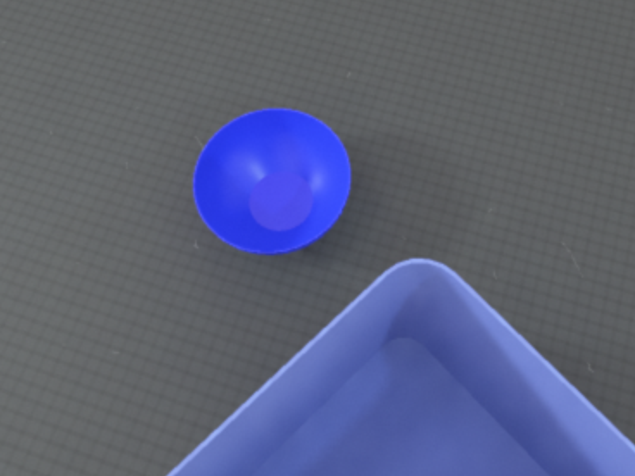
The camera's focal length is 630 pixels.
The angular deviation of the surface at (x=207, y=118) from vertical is 90 deg.
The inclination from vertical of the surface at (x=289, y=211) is 90 deg.
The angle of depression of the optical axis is 71 deg.
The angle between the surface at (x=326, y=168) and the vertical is 41 deg.
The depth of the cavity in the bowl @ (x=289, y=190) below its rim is 57 mm.
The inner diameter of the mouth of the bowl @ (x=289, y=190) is 140 mm.
